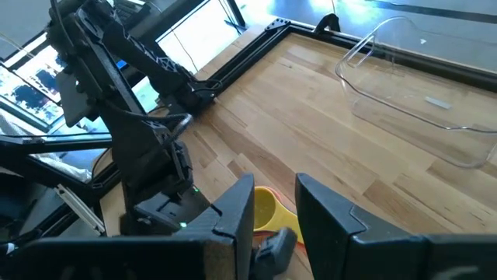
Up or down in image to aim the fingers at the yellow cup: Down.
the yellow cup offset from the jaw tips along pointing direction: 0.214 m.
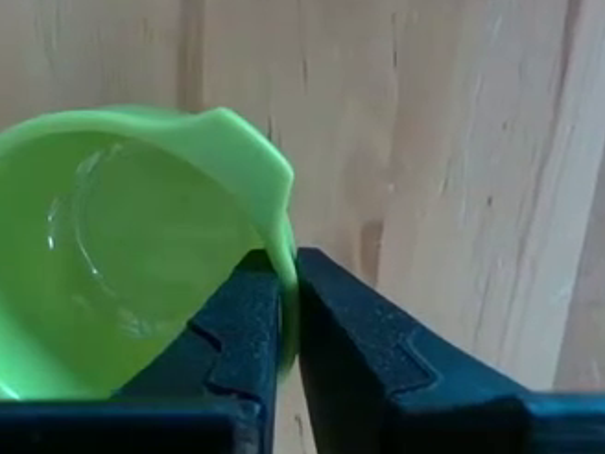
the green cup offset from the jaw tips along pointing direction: 0.020 m.
